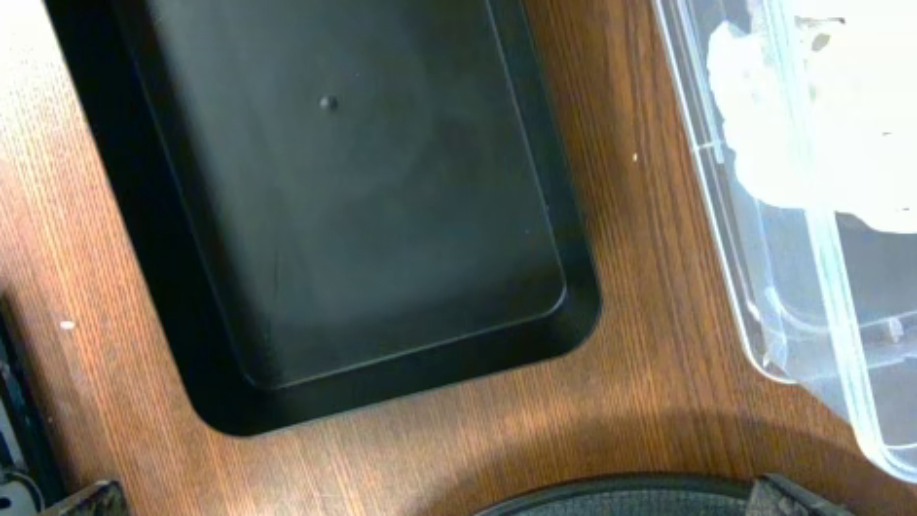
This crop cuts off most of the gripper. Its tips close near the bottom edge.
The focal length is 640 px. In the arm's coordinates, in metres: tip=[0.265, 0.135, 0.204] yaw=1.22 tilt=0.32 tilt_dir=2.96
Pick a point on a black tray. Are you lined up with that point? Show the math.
Black tray: at (306, 73)
Where the gripper would land: (467, 295)
Error right in the image ≈ -0.076 m
Error up in the image ≈ 0.104 m
Image right, in the arm's axes = (cos(yaw), sin(yaw)) = (cos(1.22), sin(1.22)) = (0.344, 0.939)
Image up, in the arm's axes = (-sin(yaw), cos(yaw)) = (-0.939, 0.344)
Move = error right · image right + error up · image up = -0.076 · (0.344, 0.939) + 0.104 · (-0.939, 0.344) = (-0.124, -0.036) m
Goal = tip + move = (0.265, 0.135) + (-0.124, -0.036) = (0.141, 0.099) m
Length of the move = √((-0.124)² + (-0.036)²) = 0.129 m
Lined up (within 0.02 m)? 0.129 ≥ 0.02, so no
